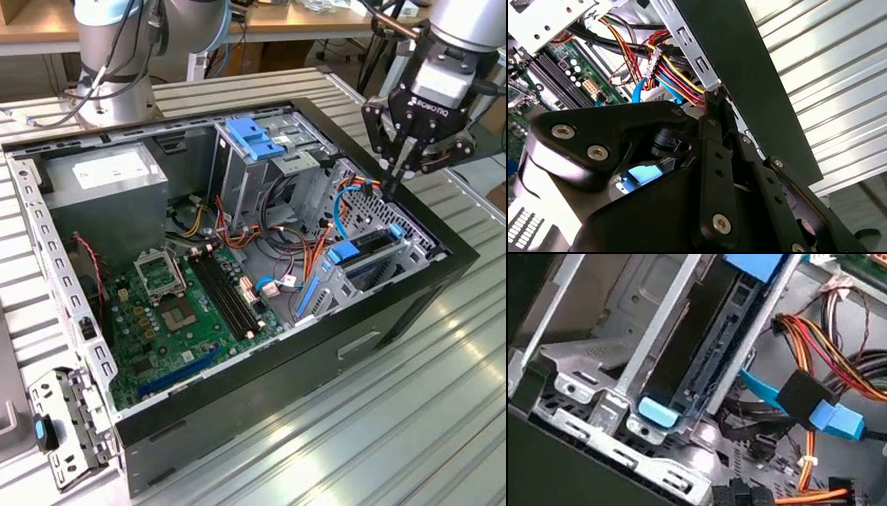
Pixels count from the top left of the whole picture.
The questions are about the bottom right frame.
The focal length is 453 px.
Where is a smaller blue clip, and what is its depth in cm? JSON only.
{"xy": [659, 411], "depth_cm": 18.6}
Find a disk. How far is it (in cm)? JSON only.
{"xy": [718, 327], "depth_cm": 19.3}
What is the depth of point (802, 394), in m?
0.14
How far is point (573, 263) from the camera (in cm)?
18.0
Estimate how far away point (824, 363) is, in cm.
29.1
